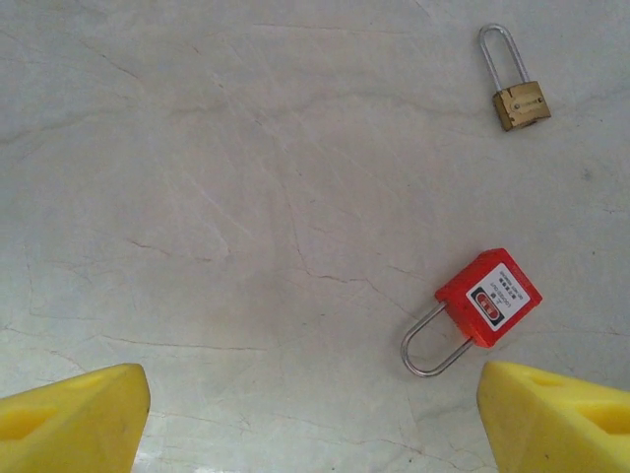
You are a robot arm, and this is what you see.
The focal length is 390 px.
Scanning upward from the bottom edge of the image, which of the red padlock at pixel column 489, row 299 or the brass padlock at pixel column 521, row 103 do you hit last? Return JSON. -> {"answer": "the brass padlock"}
Reading the image from its top edge downward, does the red padlock at pixel column 489, row 299 come after the brass padlock at pixel column 521, row 103? Return JSON. -> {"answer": "yes"}
